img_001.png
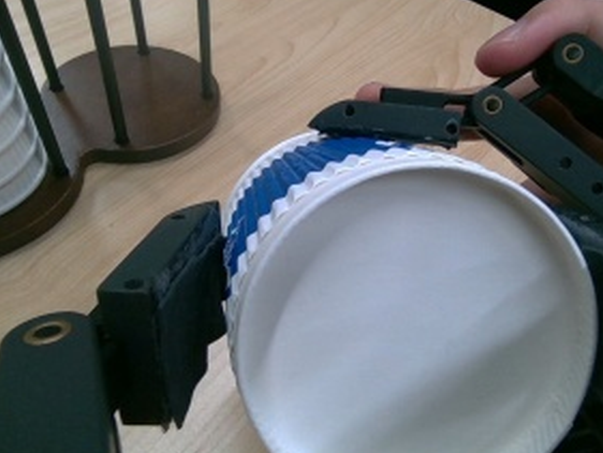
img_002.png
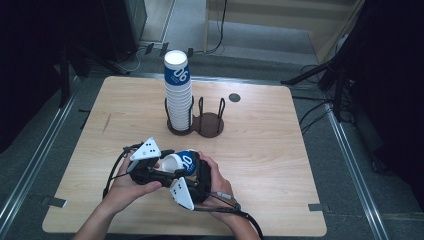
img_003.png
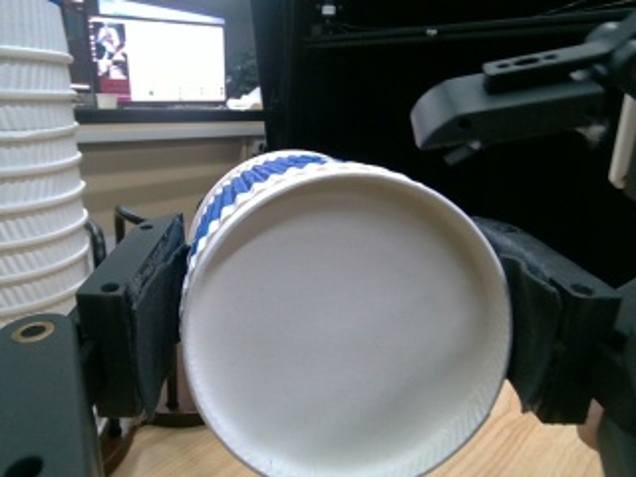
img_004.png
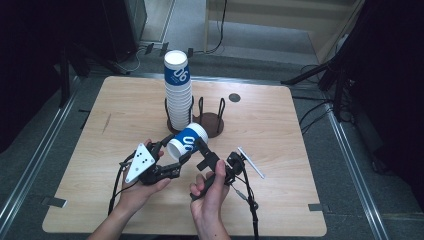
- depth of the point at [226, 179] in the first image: 280mm
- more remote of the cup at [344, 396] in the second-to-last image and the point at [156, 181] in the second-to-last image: the point at [156, 181] in the second-to-last image
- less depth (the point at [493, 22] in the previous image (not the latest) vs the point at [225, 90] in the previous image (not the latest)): the point at [493, 22] in the previous image (not the latest)
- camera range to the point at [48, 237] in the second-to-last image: 181mm
